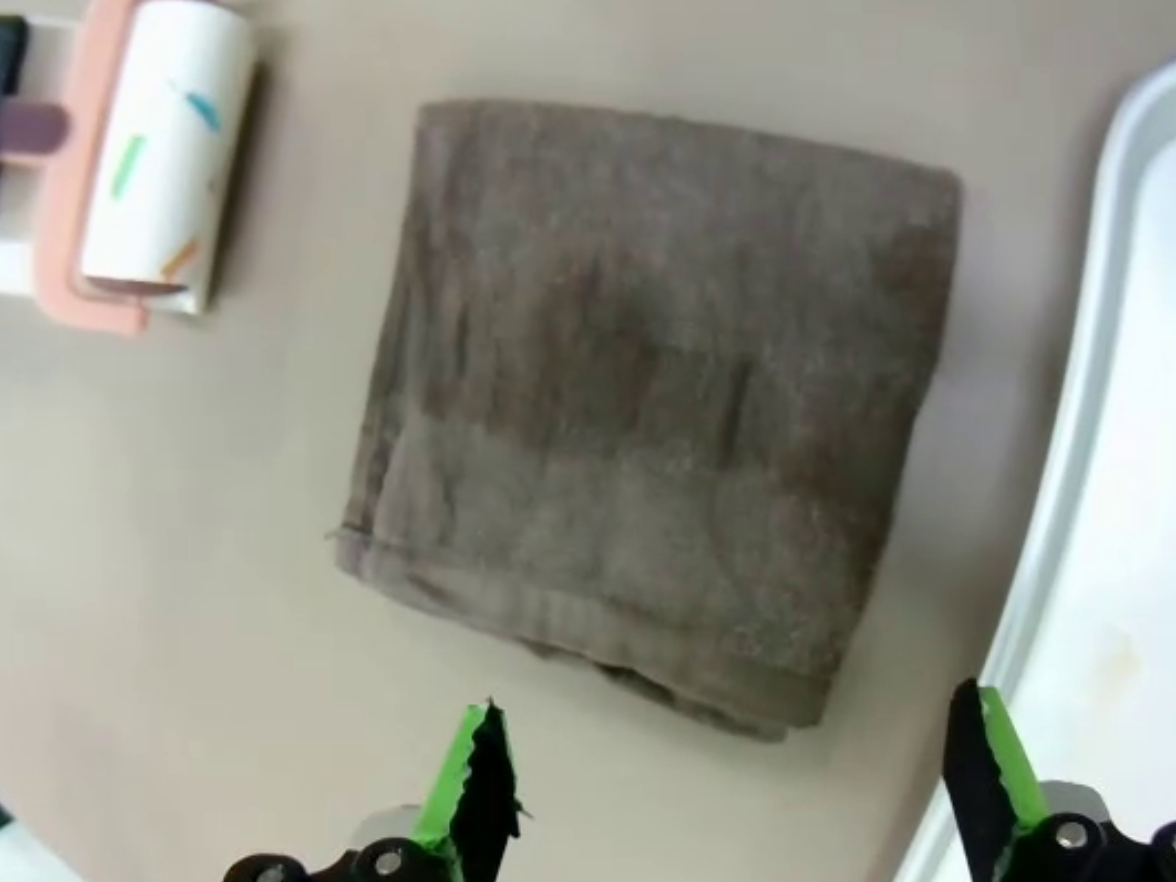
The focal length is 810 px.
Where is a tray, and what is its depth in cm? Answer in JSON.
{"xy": [1141, 634], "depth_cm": 18.0}
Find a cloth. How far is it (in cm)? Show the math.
Pixel: (663, 329)
Endpoints: (593, 664), (700, 125)
Span in the image = sqrt((700 - 593)^2 + (664 - 125)^2) = 550 px
Real span: about 15.3 cm
Depth = focal length * real span / span in the image = 810 * 15.3 / 550 = 22.5 cm
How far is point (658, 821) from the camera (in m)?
0.24
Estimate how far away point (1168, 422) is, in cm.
17.3
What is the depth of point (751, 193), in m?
0.20
